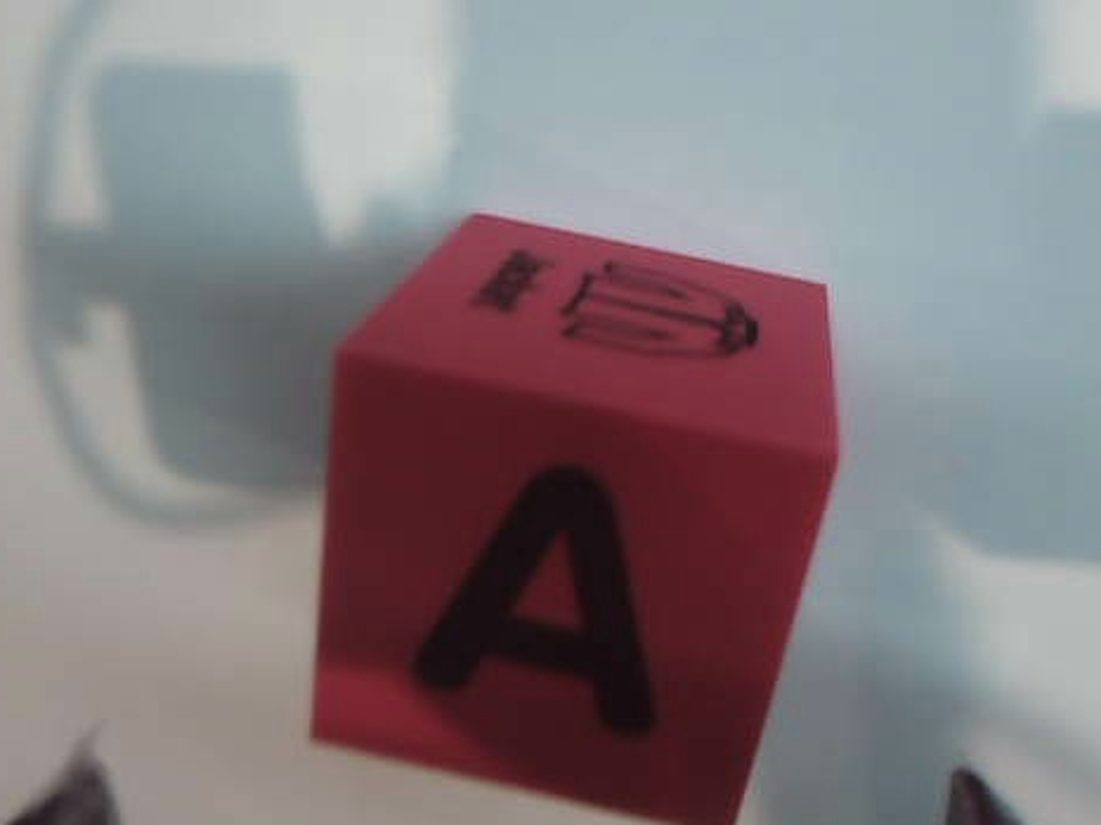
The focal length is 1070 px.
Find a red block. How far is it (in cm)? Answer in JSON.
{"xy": [582, 447], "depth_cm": 10.8}
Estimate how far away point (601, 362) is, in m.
0.114
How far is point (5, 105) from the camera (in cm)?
15.7
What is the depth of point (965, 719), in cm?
17.5
